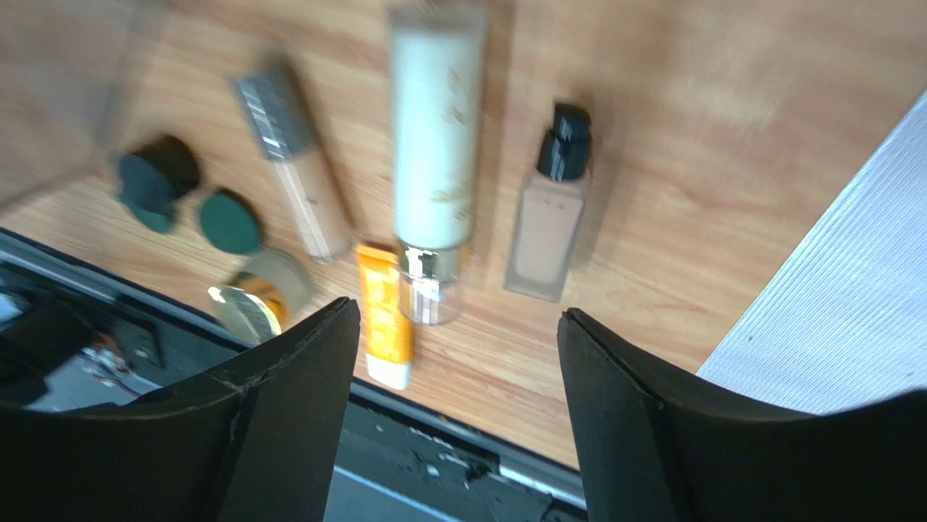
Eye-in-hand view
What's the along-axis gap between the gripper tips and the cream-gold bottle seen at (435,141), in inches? 3.8 inches.
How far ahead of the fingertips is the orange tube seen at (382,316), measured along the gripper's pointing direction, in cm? 9.5 centimetres.
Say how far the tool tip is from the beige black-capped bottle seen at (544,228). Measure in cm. 9.7 centimetres.
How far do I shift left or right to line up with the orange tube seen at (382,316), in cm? Left by 5.1 centimetres.
